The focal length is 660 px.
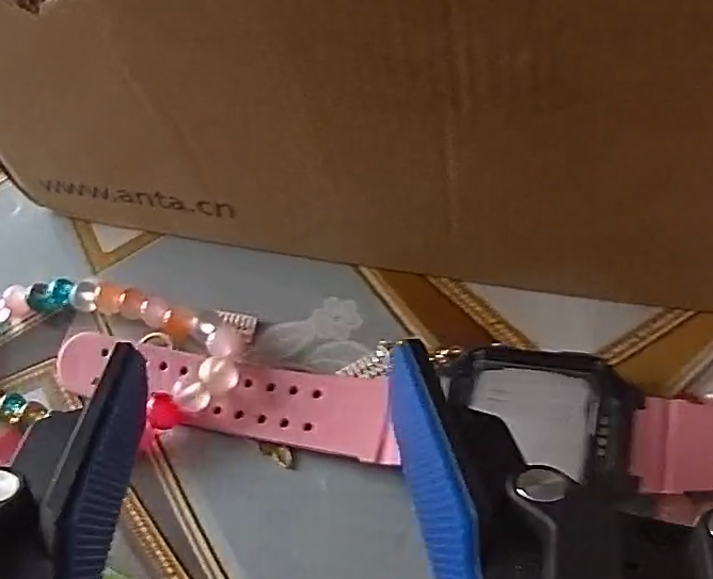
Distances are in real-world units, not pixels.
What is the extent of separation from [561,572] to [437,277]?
0.11 metres

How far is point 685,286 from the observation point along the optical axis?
0.14 meters

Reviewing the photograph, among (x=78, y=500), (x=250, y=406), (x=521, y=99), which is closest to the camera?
(x=78, y=500)

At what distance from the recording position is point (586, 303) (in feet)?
0.53

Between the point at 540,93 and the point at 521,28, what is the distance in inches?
0.57

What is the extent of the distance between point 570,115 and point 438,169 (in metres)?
0.03

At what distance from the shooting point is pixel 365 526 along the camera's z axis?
143mm

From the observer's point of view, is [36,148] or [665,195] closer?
[665,195]

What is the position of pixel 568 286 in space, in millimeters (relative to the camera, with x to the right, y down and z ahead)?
(53, 0, 158)

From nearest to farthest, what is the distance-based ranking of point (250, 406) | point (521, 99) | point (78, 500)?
point (78, 500), point (521, 99), point (250, 406)

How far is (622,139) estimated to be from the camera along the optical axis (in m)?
0.11

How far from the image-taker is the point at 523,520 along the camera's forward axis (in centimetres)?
7.9

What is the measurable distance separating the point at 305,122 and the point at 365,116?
0.01 metres

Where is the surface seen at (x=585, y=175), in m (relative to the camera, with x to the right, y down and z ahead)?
(0.045, -0.021, 0.121)

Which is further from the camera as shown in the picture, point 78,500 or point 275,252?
point 275,252

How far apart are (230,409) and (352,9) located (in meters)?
0.10

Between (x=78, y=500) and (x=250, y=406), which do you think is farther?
(x=250, y=406)

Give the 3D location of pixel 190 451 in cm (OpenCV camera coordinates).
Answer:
(-4.0, 4.1, 15.7)

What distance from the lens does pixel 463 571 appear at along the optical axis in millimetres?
76

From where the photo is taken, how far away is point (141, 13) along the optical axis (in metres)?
0.11

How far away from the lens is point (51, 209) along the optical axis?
199 mm

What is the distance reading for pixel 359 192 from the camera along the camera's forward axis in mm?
146

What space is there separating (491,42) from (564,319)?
3.29 inches
